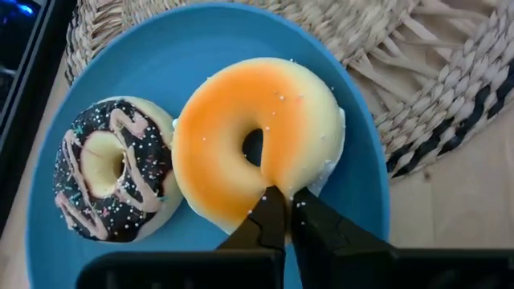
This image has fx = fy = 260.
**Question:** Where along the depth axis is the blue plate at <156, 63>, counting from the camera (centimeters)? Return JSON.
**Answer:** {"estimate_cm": 15.7}

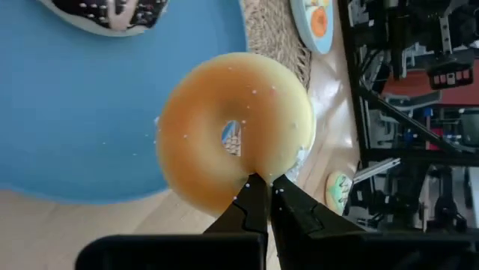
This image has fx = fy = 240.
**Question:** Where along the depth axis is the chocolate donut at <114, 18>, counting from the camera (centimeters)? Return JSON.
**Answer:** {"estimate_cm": 12.9}

